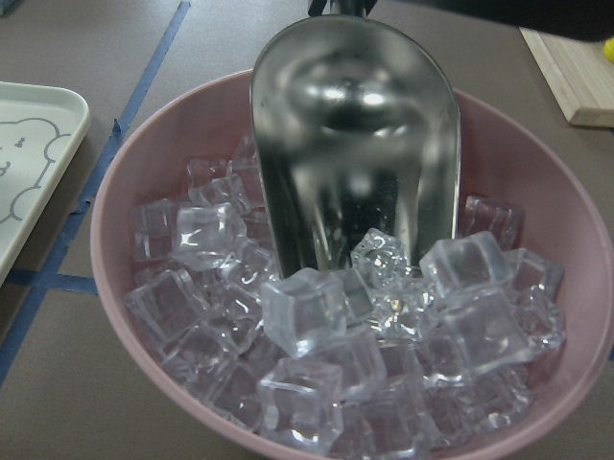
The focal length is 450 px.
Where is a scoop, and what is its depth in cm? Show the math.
Location: (322, 149)
Edge pixels: (256, 142), (459, 126)
Apparent span = sqrt((459 - 256)**2 + (142 - 126)**2) = 204 px
True span ~ 9.6 cm
Depth = focal length * true span / apparent span = 450 * 9.6 / 204 = 21.2 cm
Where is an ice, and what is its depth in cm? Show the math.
Location: (303, 304)
Edge pixels: (264, 326), (344, 296)
Apparent span = sqrt((344 - 264)**2 + (326 - 296)**2) = 85 px
True span ~ 3.3 cm
Depth = focal length * true span / apparent span = 450 * 3.3 / 85 = 17.5 cm
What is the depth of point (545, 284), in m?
0.20
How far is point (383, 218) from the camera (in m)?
0.20
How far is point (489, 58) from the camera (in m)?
0.43
